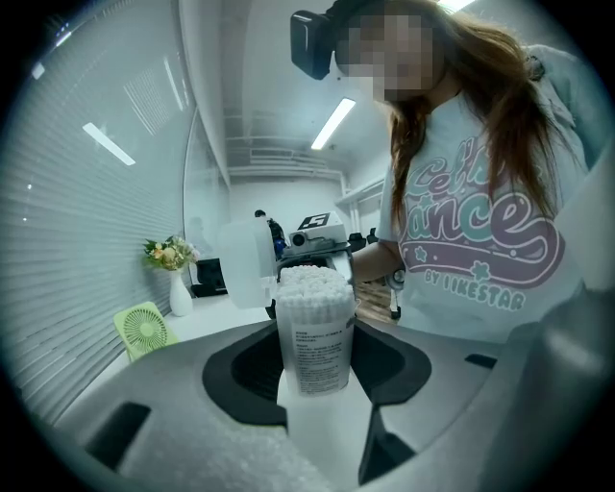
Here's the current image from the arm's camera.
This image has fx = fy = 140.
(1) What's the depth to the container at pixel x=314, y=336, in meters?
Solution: Around 0.076 meters.
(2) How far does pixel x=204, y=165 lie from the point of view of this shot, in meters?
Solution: Roughly 1.227 meters.
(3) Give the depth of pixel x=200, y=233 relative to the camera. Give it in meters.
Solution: It's roughly 1.105 meters from the lens.
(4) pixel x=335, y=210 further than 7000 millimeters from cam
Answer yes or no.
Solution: no
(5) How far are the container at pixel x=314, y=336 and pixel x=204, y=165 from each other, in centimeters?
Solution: That's roughly 187.0 centimeters.
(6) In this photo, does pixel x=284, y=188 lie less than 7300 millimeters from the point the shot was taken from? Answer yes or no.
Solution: yes
